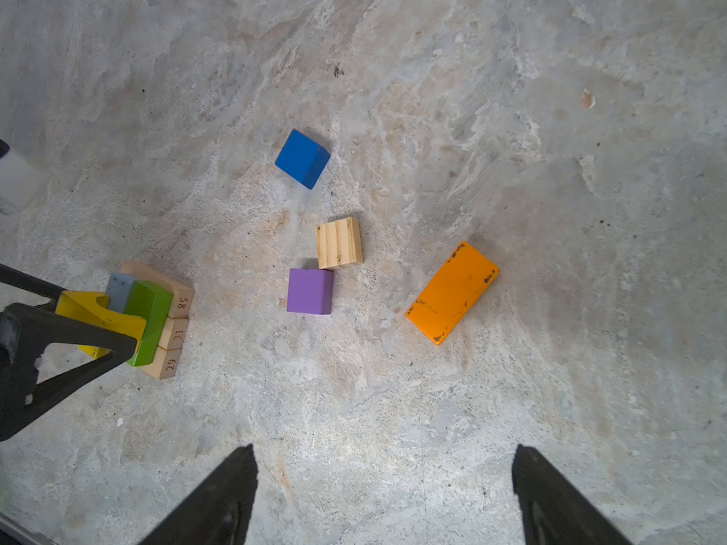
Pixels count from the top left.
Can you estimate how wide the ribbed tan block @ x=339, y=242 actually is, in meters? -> 0.033 meters
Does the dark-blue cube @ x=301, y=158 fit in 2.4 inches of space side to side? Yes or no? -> yes
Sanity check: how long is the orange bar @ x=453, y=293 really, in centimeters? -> 5.8 centimeters
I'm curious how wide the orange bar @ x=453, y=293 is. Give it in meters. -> 0.029 meters
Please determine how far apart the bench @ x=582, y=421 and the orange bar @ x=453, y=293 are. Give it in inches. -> 4.0 inches
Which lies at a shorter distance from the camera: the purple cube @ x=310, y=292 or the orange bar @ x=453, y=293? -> the orange bar
